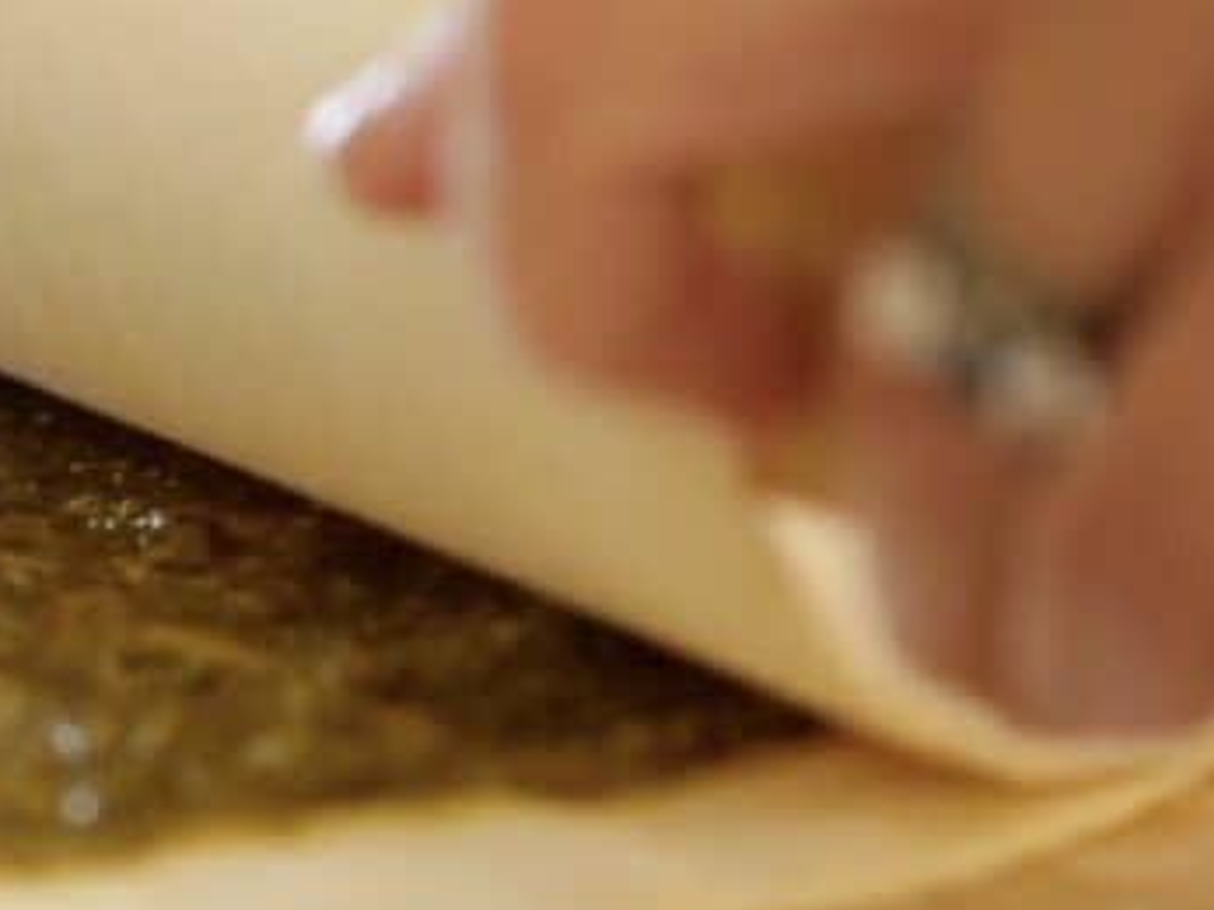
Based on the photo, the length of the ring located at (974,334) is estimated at 0.8 inches.
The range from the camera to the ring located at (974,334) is 20.9 inches.
